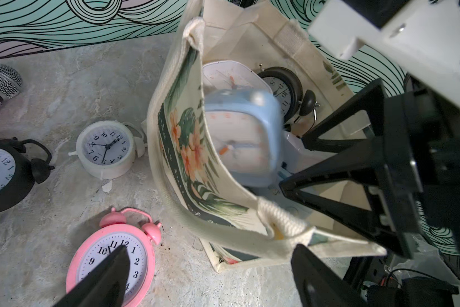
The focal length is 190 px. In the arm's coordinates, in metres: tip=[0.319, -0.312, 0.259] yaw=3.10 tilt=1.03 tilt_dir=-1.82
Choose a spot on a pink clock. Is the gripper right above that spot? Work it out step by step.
Pink clock: pixel (117, 233)
Where the gripper would land: (160, 256)
Gap right in the image ≈ -0.068 m
Gap up in the image ≈ 0.027 m
Image right, in the arm's axes = (cos(yaw), sin(yaw)) = (cos(3.10), sin(3.10)) = (-0.999, 0.042)
Image up, in the arm's axes = (-sin(yaw), cos(yaw)) = (-0.042, -0.999)
Move = gap right × image right + gap up × image up = -0.068 × (-0.999, 0.042) + 0.027 × (-0.042, -0.999) = (0.067, -0.030) m
Goal = tip + move = (0.319, -0.312) + (0.067, -0.030) = (0.386, -0.342) m
Distance to move = √(0.067² + (-0.030)²) = 0.073 m
Lined up (within 0.02 m)? 0.073 ≥ 0.02, so no
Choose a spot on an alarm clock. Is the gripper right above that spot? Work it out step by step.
Alarm clock: pixel (107, 146)
Where the gripper would land: (160, 256)
Gap right in the image ≈ -0.110 m
Gap up in the image ≈ 0.151 m
Image right, in the arm's axes = (cos(yaw), sin(yaw)) = (cos(3.10), sin(3.10)) = (-0.999, 0.042)
Image up, in the arm's axes = (-sin(yaw), cos(yaw)) = (-0.042, -0.999)
Move = gap right × image right + gap up × image up = -0.110 × (-0.999, 0.042) + 0.151 × (-0.042, -0.999) = (0.104, -0.155) m
Goal = tip + move = (0.319, -0.312) + (0.104, -0.155) = (0.423, -0.467) m
Distance to move = √(0.104² + (-0.155)²) = 0.187 m
Lined up (within 0.02 m)? 0.187 ≥ 0.02, so no
